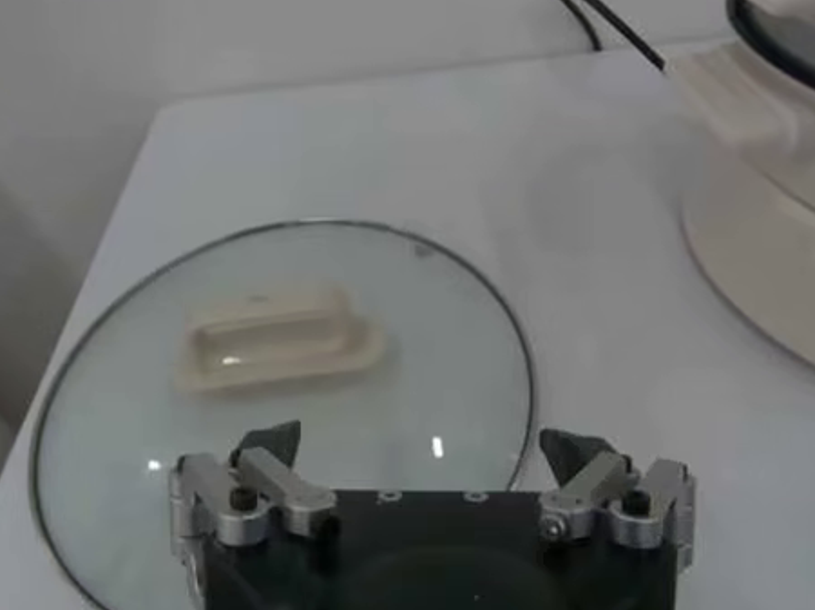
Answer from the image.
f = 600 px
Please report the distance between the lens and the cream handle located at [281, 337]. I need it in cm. ~31.2 centimeters.
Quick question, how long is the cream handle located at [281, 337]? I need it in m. ~0.105 meters.
